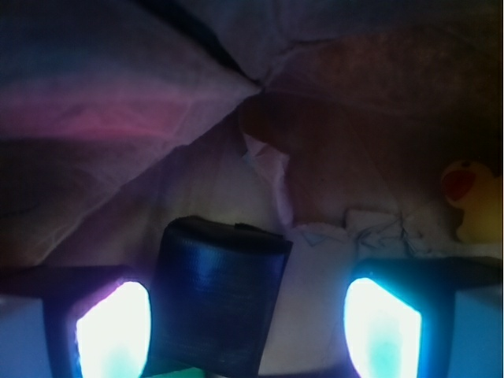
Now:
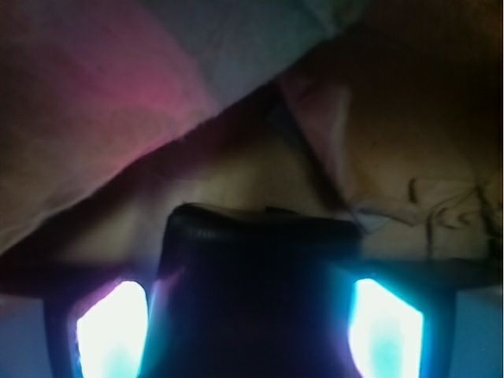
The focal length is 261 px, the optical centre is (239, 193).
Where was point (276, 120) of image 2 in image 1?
[248, 159]
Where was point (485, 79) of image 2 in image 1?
[423, 129]
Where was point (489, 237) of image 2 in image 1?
[407, 257]
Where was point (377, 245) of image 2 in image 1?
[316, 255]
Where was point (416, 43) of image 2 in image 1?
[363, 102]
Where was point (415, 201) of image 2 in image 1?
[345, 226]
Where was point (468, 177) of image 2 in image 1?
[393, 210]
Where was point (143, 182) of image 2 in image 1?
[152, 199]
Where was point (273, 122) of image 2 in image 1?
[247, 160]
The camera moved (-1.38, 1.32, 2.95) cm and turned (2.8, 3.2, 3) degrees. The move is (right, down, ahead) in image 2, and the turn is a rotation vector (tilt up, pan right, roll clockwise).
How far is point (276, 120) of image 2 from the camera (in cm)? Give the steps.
Same point in image 1: (248, 159)
Lens distortion: small
Without the rotation = (248, 159) rotated by (-2.8, -3.2, -3) degrees = (232, 172)
Disparity in y = 172 - 120 = 52 px
Pixels from centre = 172 - 193 = -21 px
Depth = (focal length · move down - pixels from centre · move ahead) / disparity = (261 · 1.32 - (-21) · 2.95) / 52 = (344.52 - (-61.95)) / 52 = 406.47 / 52 = 7.8 cm
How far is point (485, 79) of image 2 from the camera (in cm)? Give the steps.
Same point in image 1: (423, 129)
Lens distortion: too large to triangulate
Depth ≈ 7.4 cm
